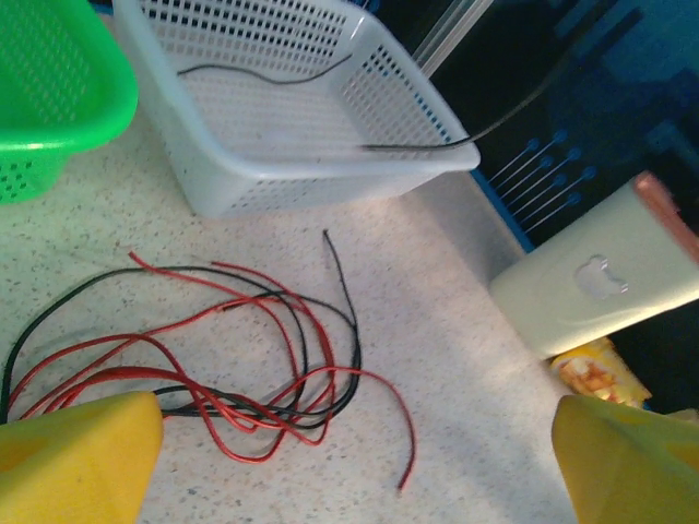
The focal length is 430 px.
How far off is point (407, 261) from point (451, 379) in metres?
0.137

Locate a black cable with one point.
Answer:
(435, 147)

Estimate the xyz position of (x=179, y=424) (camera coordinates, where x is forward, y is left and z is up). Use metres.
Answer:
(0.261, 0.105, -0.101)

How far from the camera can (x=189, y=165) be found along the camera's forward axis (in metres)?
0.313

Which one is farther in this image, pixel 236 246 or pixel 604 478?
pixel 236 246

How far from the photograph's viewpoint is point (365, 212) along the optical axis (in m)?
0.487

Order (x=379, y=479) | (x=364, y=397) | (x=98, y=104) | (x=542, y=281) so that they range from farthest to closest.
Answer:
(x=542, y=281) → (x=364, y=397) → (x=379, y=479) → (x=98, y=104)

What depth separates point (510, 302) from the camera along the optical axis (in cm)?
52.1

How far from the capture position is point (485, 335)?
19.18 inches

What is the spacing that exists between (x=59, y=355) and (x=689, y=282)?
51.0cm

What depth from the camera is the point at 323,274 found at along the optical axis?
0.398 metres

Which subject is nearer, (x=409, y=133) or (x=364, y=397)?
(x=364, y=397)

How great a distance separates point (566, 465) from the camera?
3.49 inches

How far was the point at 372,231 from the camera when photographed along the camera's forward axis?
47.6 cm

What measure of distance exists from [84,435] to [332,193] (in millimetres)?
345

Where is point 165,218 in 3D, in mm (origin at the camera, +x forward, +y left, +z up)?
(334, 145, 34)

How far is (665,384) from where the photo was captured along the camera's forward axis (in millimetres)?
614

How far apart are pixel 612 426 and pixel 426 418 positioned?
1.045ft
